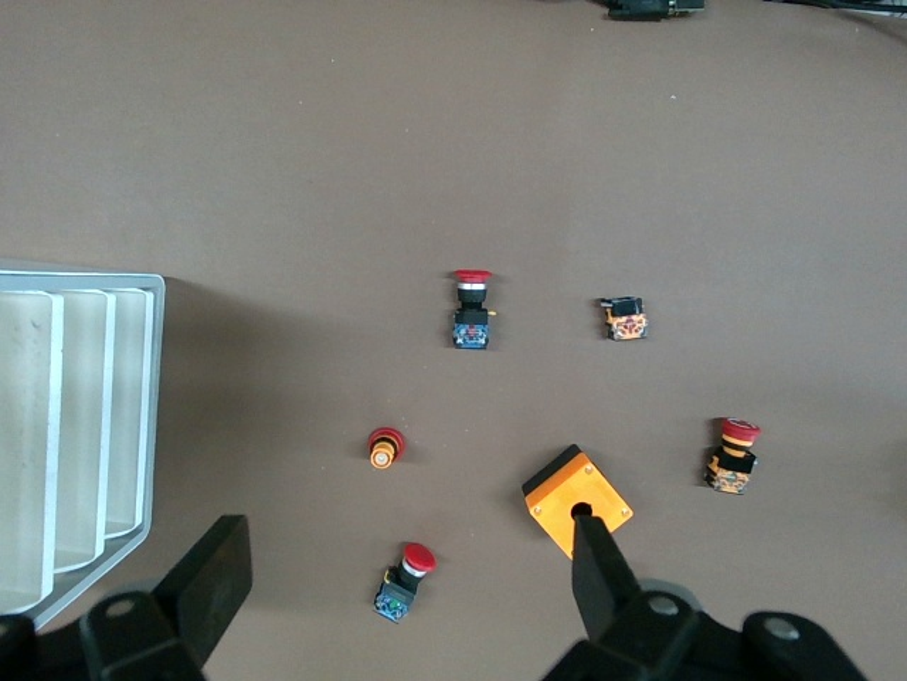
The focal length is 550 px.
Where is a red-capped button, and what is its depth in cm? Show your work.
Location: (420, 559)
Edge pixels: (404, 550), (436, 566)
Span in pixels = sqrt((436 - 404)^2 + (566 - 550)^2) = 36 px
True span: about 3.8 cm
Depth = focal length * true span / span in pixels = 550 * 3.8 / 36 = 58.1 cm
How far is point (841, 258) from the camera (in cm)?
57.7
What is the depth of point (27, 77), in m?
0.539
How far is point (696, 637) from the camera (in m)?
0.100
